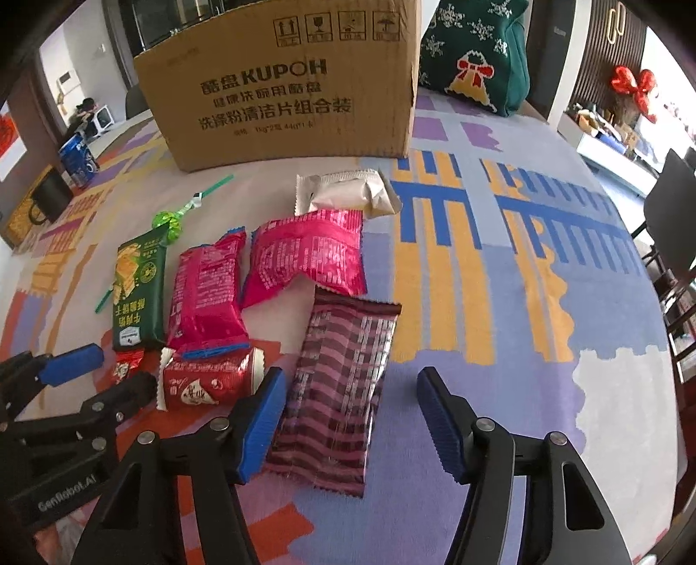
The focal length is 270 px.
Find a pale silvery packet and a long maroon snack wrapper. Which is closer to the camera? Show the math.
Pale silvery packet: pixel (368, 191), depth ≈ 15.0 cm
Long maroon snack wrapper: pixel (327, 422), depth ≈ 10.8 cm
Depths: 10.8 < 15.0
Closer to the camera: long maroon snack wrapper
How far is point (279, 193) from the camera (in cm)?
19.0
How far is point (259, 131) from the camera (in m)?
0.182
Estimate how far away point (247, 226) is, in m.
0.175
